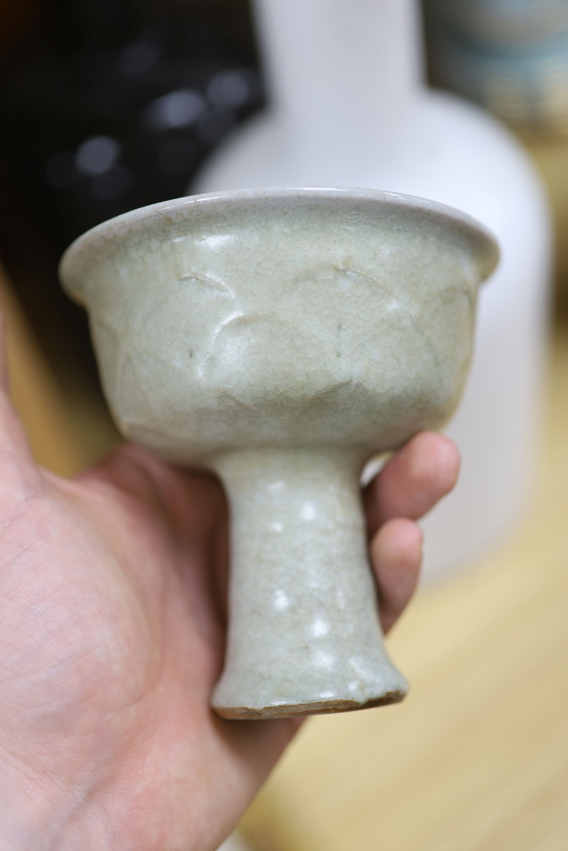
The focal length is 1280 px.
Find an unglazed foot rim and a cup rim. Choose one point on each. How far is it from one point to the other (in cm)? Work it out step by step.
Unglazed foot rim: at (305, 708), depth ≈ 25.0 cm
Cup rim: at (263, 196), depth ≈ 23.4 cm
Gap across the image ≈ 9.7 cm
Depth gap = 25.0 - 23.4 = 1.6 cm
Straight-line distance = sqrt(gap across the image^2 + depth gap^2) = sqrt(9.7^2 + 1.6^2) = 9.8 cm
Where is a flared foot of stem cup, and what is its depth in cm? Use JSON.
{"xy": [299, 590], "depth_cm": 26.2}
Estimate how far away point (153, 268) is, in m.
0.245
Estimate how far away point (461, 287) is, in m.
0.257
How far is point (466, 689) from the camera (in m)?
0.372
